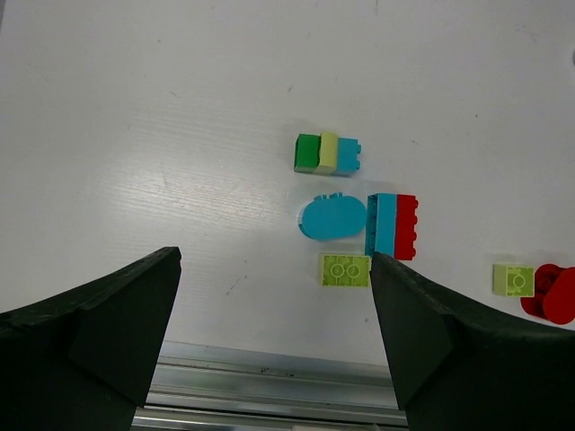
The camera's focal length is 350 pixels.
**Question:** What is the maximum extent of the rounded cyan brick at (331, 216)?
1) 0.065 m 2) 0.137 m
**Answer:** 1

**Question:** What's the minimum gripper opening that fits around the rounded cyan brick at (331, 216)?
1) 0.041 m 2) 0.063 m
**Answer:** 1

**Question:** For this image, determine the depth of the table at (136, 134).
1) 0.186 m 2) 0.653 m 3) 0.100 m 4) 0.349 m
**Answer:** 4

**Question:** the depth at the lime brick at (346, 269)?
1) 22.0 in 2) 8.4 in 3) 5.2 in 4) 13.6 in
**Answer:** 4

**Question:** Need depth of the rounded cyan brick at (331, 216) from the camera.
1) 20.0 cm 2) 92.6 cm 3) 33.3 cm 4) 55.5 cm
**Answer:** 3

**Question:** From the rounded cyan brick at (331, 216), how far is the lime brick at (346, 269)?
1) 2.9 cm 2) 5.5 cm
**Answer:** 2

